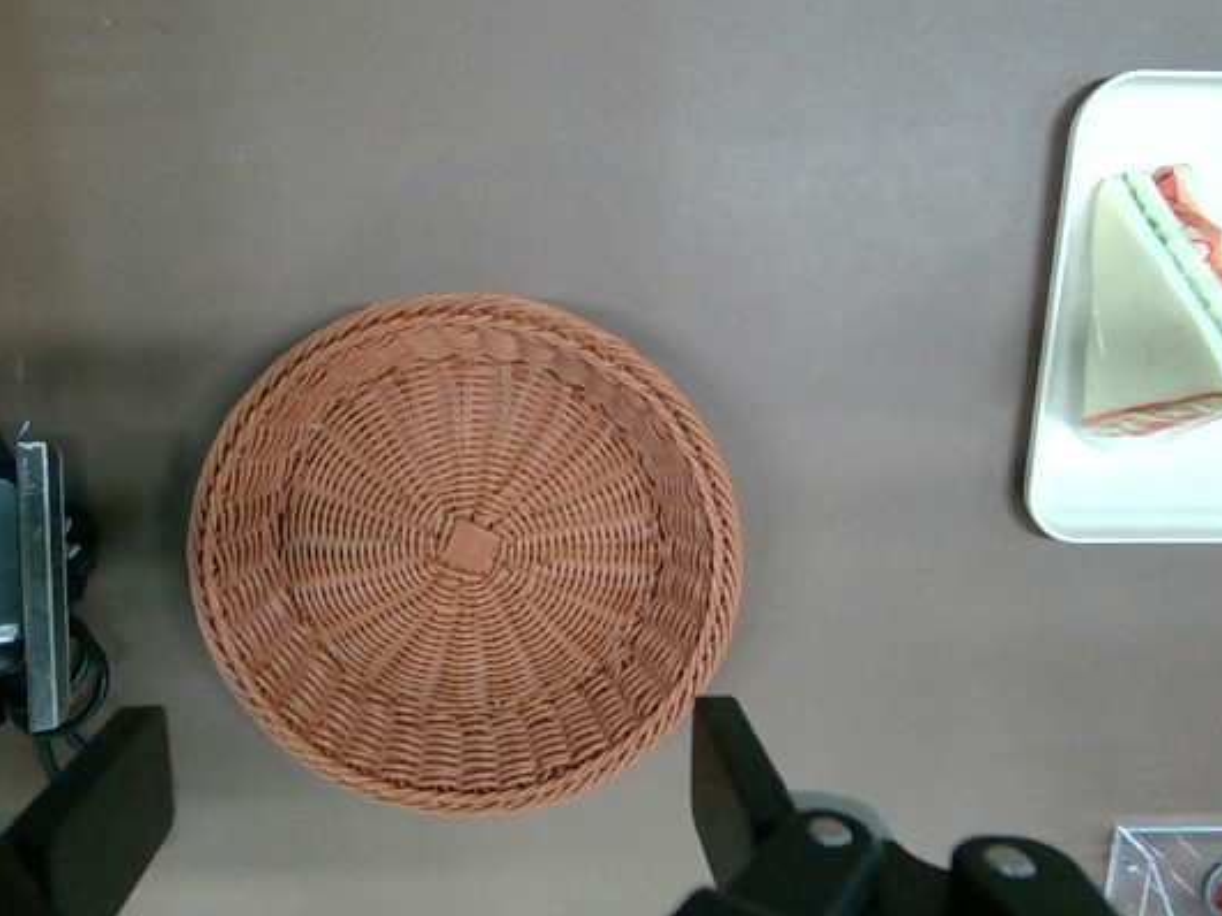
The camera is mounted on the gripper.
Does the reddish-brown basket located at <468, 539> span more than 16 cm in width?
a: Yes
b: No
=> a: Yes
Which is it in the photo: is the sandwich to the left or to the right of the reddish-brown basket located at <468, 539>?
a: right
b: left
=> a: right
